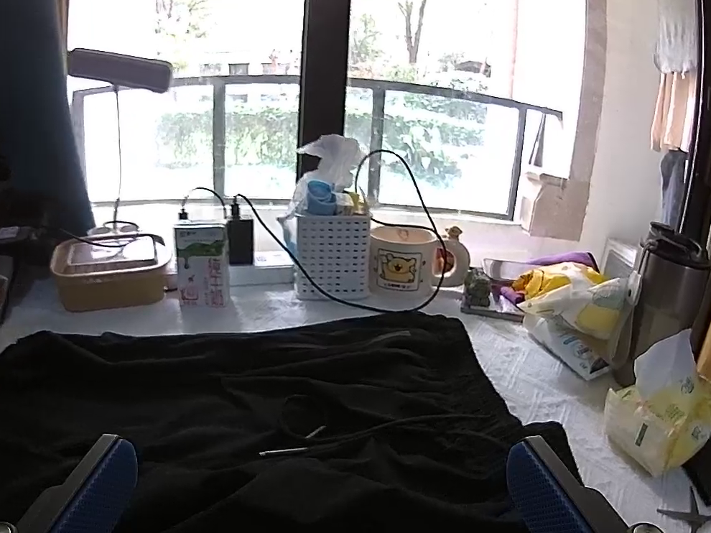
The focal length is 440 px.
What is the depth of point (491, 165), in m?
2.119
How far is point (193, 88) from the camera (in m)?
1.907
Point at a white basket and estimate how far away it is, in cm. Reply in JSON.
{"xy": [332, 247], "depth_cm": 55.5}
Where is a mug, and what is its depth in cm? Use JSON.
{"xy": [400, 251], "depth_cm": 56.5}
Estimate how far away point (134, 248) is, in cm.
56.6
